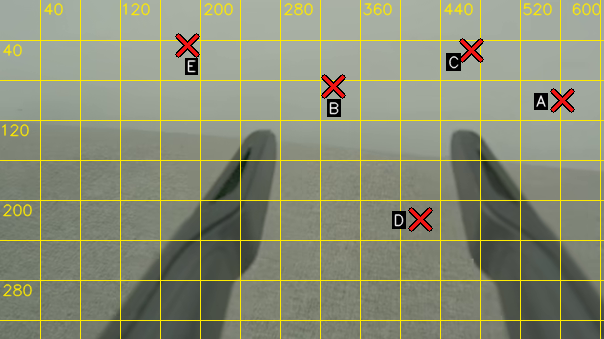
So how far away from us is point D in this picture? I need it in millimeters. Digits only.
357
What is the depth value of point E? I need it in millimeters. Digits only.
671
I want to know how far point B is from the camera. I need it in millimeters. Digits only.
633
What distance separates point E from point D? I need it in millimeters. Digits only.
475
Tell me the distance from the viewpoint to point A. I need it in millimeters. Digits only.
547
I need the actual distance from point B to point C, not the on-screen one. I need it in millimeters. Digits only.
202
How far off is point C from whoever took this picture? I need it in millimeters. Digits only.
551
